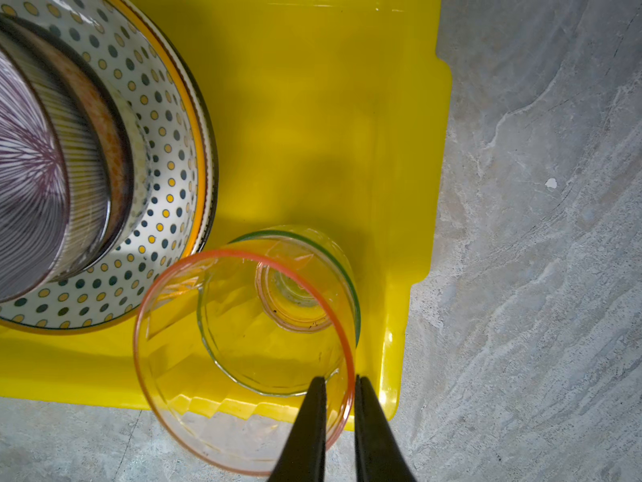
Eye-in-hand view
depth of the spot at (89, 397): 15.4 cm
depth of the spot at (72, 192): 10.9 cm
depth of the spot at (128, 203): 14.1 cm
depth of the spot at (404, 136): 11.2 cm
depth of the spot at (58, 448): 29.8 cm
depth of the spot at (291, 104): 20.2 cm
